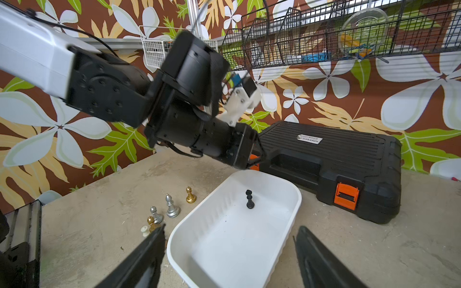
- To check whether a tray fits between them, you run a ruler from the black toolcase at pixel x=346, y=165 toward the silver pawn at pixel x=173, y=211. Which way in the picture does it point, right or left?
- Left
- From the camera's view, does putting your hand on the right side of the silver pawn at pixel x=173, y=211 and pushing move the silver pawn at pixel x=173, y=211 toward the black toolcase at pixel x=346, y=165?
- No
